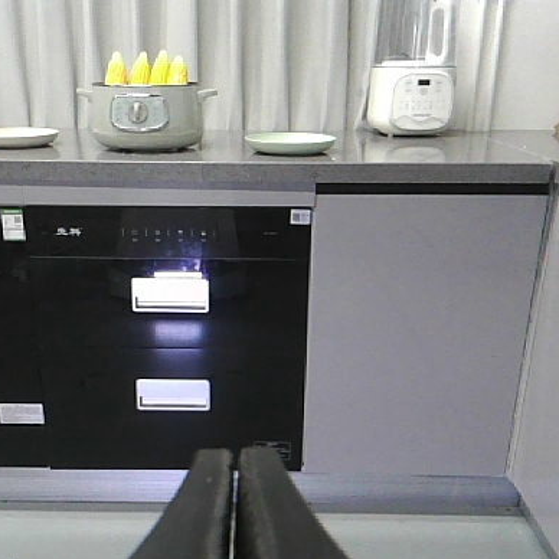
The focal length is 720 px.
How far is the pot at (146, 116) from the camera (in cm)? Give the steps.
Physical size ≈ 23.6 cm
Opposite edges: (89, 116), (200, 117)
Apparent size = √((200 − 89)² + (117 − 116)²) = 111 px
Distance = focal length × physical size / apparent size = 720 × 23.6 / 111 = 153.1 cm
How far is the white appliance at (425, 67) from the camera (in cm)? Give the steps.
Physical size ≈ 19.3 cm
Opposite edges: (373, 67), (454, 67)
Apparent size = 454 − 373 = 81 px
Distance = focal length × physical size / apparent size = 720 × 19.3 / 81 = 171.6 cm
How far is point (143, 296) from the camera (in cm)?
152.7
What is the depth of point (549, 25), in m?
1.881
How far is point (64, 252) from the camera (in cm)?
149.6
